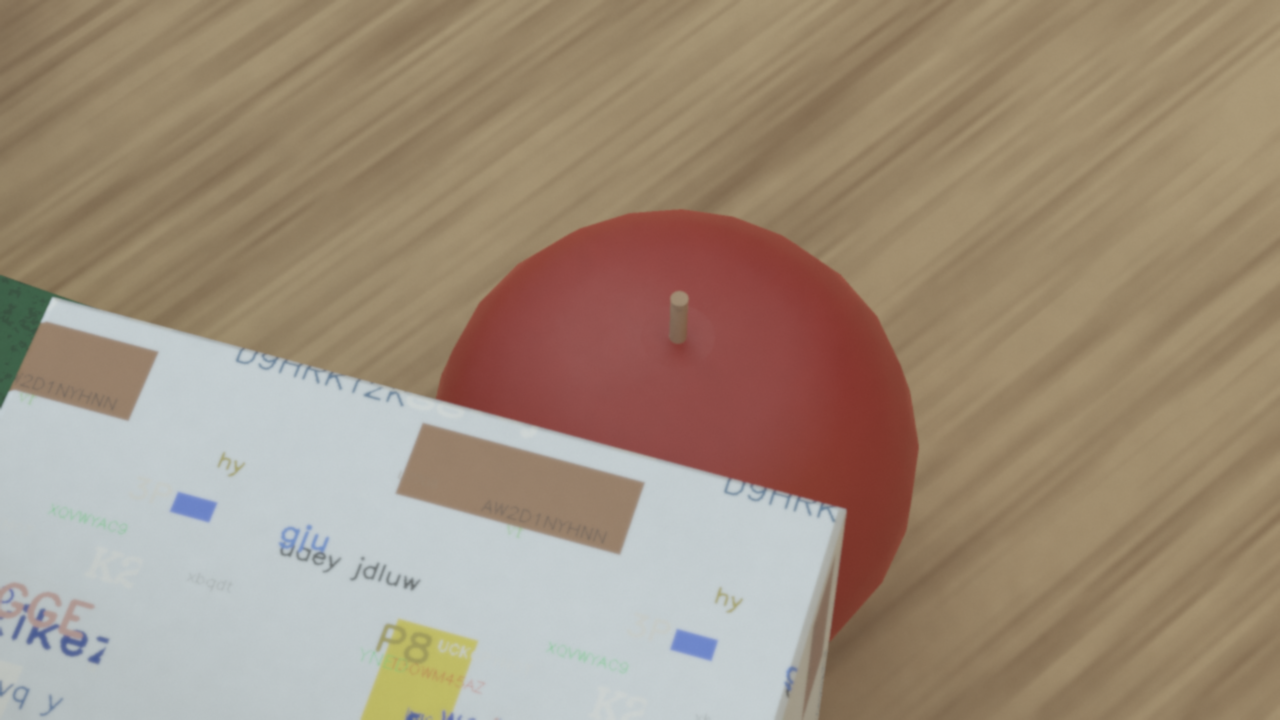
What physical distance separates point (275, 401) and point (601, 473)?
0.038 metres

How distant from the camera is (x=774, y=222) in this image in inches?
22.55

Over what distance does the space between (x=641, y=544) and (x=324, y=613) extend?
36mm

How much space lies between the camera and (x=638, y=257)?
491 millimetres

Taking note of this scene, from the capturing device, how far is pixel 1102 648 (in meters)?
0.532

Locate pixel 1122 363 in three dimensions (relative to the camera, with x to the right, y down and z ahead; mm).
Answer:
(80, 1, 559)

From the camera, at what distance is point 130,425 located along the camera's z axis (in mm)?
382

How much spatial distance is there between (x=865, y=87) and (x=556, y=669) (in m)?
0.240

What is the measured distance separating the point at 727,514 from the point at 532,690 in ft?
0.101

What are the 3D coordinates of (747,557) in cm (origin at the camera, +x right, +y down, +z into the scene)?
(1.2, 2.2, 37.5)

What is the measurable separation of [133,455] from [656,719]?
6.7 centimetres

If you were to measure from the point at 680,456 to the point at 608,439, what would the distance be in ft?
0.035

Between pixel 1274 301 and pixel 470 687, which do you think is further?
pixel 1274 301

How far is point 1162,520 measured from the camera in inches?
21.42

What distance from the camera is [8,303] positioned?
0.530 metres

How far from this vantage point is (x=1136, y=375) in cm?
55.8

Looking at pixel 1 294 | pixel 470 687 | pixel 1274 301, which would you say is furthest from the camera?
pixel 1274 301

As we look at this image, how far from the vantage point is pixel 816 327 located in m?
0.488

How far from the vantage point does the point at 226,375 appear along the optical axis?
386 millimetres

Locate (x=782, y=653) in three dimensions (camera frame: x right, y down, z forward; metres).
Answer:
(0.016, 0.032, 0.368)

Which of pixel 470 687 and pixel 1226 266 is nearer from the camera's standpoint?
pixel 470 687

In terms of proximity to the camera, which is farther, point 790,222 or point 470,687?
point 790,222

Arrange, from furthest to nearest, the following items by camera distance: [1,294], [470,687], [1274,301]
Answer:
[1274,301], [1,294], [470,687]
